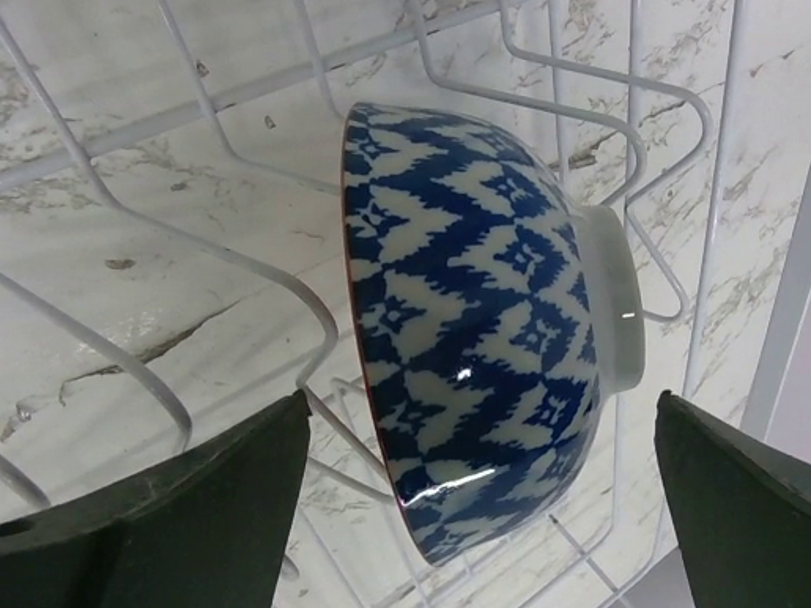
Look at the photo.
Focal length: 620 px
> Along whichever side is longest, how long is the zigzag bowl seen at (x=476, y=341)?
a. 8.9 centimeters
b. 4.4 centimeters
a.
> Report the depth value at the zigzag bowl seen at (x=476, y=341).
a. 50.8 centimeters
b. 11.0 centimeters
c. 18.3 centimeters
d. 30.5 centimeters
b.
